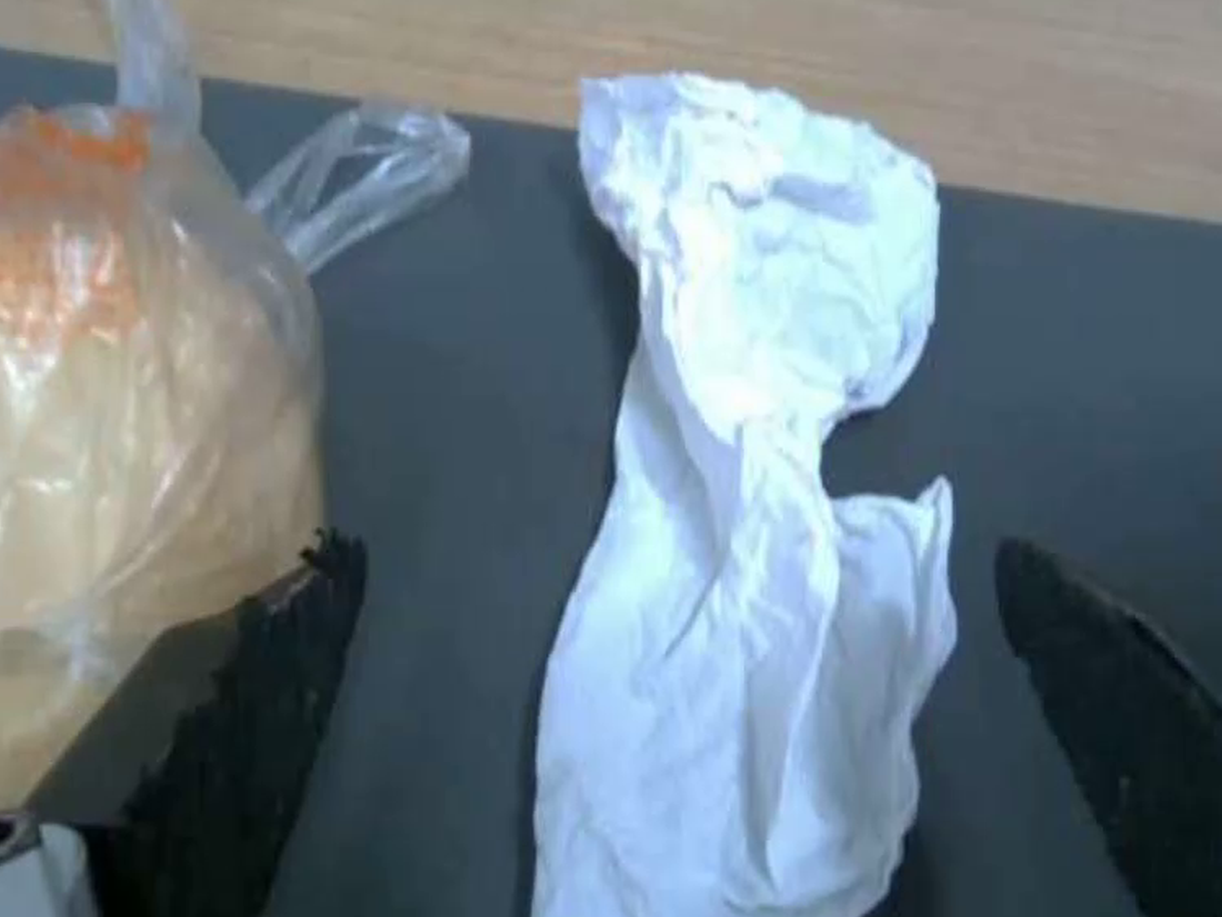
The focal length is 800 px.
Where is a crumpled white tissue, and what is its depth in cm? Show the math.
Location: (749, 534)
Edges: (599, 531), (947, 555)
Span in the image = √((947 − 599)² + (555 − 531)²) = 349 px
Real span ≈ 6.6 cm
Distance = focal length × real span / span in the image = 800 × 6.6 / 349 = 15.1 cm
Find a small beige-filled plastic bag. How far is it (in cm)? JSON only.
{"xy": [38, 436], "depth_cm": 9.4}
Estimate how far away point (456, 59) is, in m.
0.24
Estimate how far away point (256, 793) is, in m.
0.09
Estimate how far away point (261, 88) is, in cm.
21.6
